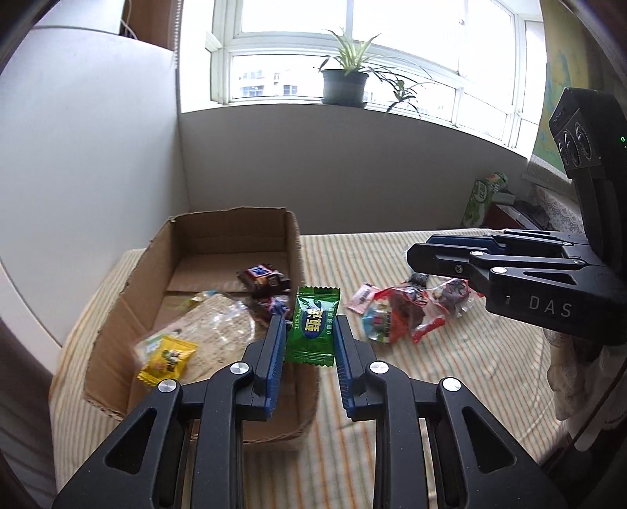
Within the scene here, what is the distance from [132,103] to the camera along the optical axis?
286mm

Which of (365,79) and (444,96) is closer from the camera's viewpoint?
(365,79)

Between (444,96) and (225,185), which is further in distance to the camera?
(444,96)

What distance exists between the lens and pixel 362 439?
143 mm

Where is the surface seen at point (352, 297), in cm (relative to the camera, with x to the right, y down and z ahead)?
(4.9, 4.2, 26.6)

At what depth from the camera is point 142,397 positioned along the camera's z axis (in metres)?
0.146

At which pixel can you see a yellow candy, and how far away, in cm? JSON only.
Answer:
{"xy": [169, 358], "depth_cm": 13.1}

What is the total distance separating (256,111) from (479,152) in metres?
0.843

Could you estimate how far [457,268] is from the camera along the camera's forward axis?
0.331 ft

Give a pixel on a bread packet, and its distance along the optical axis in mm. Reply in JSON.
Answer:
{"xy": [220, 333], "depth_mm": 169}

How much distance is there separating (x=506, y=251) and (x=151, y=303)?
313 millimetres

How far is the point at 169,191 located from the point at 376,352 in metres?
0.589

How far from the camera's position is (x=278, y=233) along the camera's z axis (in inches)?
12.09

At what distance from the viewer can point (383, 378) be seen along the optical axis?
0.220ft

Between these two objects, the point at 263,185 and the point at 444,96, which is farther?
the point at 444,96

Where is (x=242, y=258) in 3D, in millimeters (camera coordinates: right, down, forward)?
(-86, -3, 306)

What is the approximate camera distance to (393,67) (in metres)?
1.063

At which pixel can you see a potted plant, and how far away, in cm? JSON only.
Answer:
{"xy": [345, 86], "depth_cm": 55.9}

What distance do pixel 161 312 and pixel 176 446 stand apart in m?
0.218

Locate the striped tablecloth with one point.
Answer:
(451, 372)

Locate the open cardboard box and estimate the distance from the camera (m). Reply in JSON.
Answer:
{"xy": [220, 231], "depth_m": 0.298}

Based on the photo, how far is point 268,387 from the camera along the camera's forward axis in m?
0.070

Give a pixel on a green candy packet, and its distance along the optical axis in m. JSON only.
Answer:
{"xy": [314, 327], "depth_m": 0.111}
